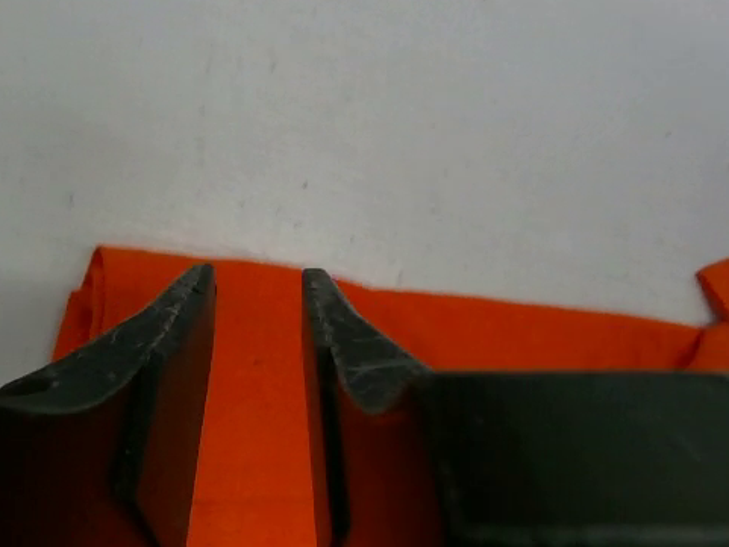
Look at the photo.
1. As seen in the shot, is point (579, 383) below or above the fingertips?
Below.
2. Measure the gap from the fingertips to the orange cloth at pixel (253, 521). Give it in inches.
About 6.5 in.
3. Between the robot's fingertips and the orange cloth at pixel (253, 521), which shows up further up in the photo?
The robot's fingertips.
